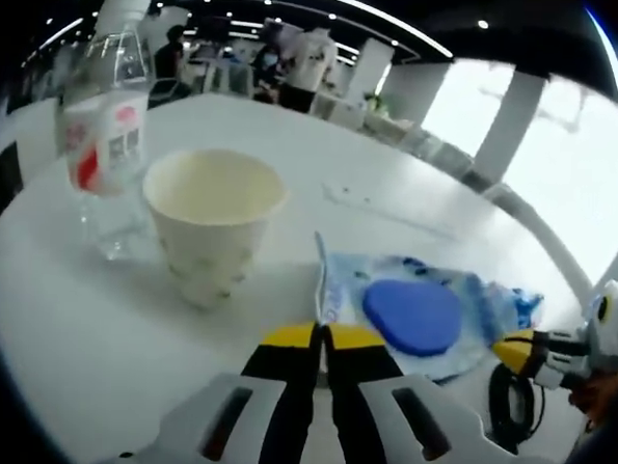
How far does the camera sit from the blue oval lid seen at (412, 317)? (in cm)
15.1

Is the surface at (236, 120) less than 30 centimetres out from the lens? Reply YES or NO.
NO

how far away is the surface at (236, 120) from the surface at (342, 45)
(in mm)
5626

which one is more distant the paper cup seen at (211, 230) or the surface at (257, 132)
surface at (257, 132)

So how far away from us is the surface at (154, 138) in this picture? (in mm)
276

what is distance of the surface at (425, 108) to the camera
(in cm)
344.7

